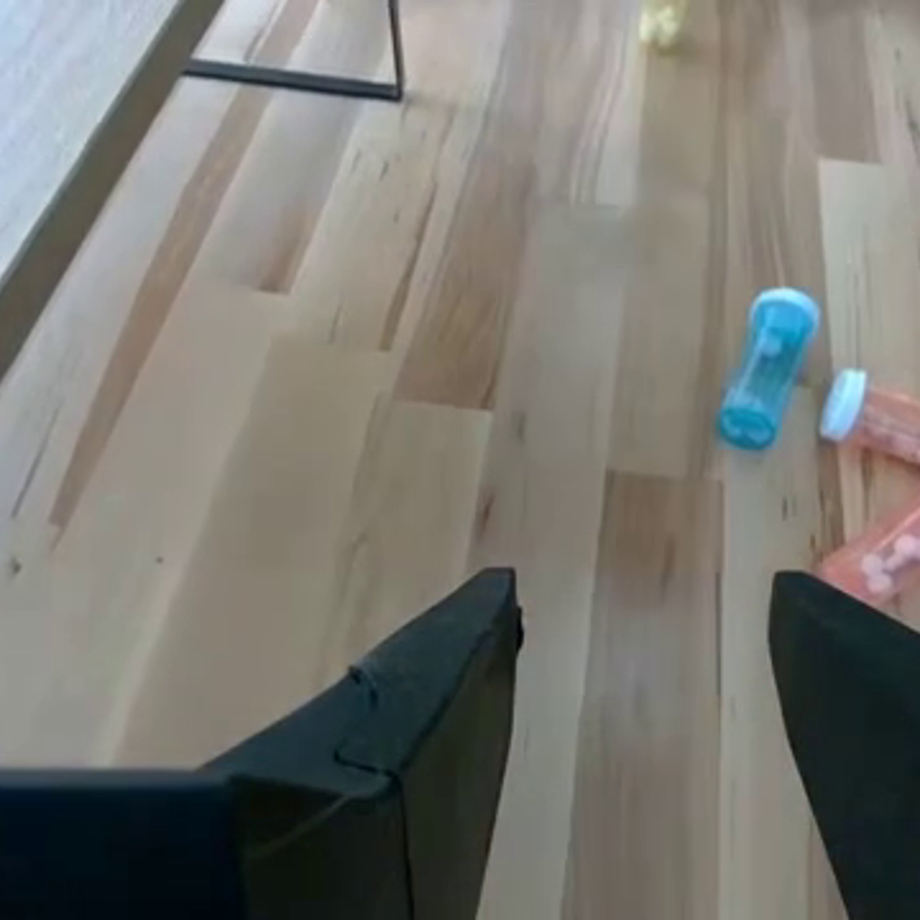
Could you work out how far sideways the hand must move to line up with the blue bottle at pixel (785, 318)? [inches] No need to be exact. 3 inches right
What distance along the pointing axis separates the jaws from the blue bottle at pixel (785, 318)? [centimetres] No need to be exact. 23 centimetres
